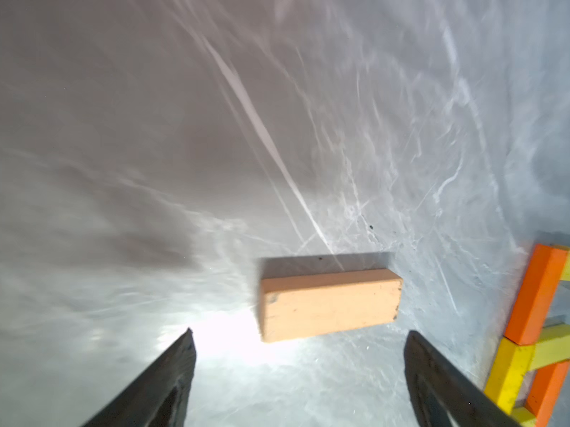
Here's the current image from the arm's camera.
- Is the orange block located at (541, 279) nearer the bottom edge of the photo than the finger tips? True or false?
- False.
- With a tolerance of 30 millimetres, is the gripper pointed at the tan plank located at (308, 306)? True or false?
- true
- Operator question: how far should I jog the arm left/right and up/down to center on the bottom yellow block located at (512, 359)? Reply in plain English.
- 198 millimetres right and 130 millimetres down in the end effector's frame.
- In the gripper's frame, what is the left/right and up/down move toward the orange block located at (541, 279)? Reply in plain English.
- The alignment correction needed for the orange block located at (541, 279) in the gripper's frame is 215 millimetres right and 61 millimetres down.
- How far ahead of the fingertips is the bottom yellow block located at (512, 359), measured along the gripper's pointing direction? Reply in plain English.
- It's 78 millimetres.
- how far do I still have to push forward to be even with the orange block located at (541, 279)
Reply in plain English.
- 102 millimetres more.
